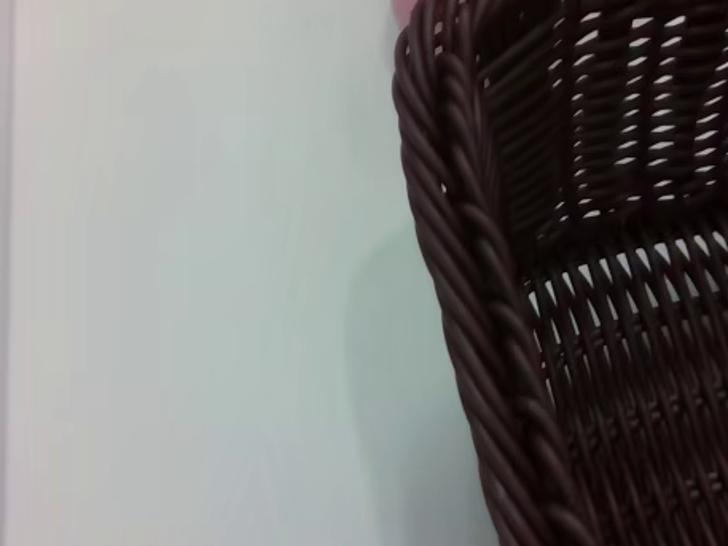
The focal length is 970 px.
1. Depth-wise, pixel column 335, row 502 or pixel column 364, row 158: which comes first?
pixel column 335, row 502
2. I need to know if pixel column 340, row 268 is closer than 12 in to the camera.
no
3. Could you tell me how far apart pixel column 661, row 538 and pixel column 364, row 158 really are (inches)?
8.1 in
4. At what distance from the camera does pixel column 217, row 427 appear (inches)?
15.2 in
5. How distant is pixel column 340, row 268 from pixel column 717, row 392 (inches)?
6.4 in
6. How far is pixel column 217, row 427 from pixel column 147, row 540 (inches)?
2.0 in
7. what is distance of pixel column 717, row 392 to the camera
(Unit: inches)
15.4 in
